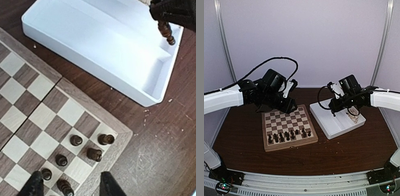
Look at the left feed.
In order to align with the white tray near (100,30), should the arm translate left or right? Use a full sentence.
Measured against the claw, the white tray near (100,30) lies right.
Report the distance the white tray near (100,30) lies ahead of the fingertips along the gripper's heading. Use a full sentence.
The remaining forward travel before the fingers are even with the white tray near (100,30) is 31.0 cm.
